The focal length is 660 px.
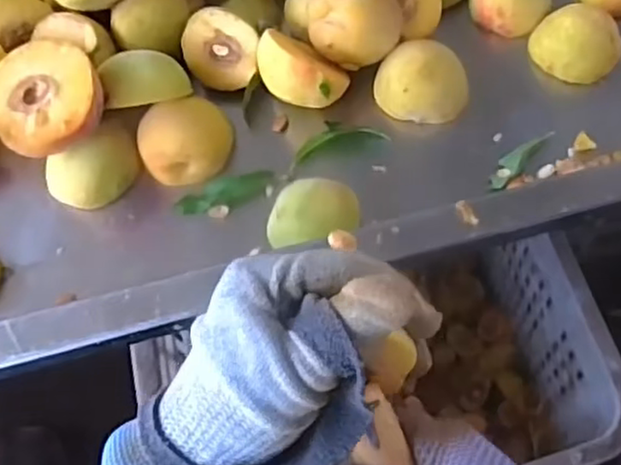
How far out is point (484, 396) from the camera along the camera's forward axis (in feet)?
2.289

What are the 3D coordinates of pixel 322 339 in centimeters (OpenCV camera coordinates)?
(0.7, 4.0, 25.3)

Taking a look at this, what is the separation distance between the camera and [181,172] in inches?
18.52

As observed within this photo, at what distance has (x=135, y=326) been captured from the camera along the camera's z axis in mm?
379

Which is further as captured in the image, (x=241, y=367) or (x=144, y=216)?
(x=144, y=216)

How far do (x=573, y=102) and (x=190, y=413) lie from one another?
35.4 cm

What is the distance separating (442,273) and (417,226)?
43.5 cm

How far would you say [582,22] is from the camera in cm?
43.9

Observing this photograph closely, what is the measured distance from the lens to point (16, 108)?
17.20 inches

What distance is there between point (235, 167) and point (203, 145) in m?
0.039

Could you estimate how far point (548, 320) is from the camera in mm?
593

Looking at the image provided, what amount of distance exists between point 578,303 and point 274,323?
0.336 metres

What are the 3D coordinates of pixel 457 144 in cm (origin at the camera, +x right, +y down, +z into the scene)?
(10.6, -6.3, 45.7)

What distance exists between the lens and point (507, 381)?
705 millimetres

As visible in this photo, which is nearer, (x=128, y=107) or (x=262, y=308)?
(x=262, y=308)

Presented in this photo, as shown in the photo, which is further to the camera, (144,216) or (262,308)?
(144,216)

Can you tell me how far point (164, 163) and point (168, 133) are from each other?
0.020 meters

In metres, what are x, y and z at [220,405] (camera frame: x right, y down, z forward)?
(-0.032, 0.067, 0.270)

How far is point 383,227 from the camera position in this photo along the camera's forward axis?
1.237 ft

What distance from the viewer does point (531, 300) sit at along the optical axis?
635mm
